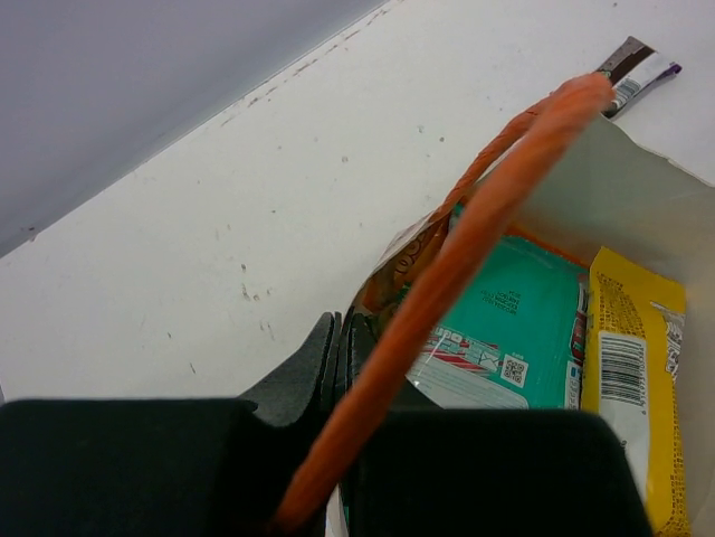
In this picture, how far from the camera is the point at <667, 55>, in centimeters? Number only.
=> 44.9
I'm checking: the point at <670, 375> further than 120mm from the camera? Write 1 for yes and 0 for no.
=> 1
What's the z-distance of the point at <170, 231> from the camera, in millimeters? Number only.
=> 507
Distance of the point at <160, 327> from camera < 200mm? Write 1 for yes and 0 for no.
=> 0
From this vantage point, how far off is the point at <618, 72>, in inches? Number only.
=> 17.1
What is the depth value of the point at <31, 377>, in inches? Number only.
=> 19.1
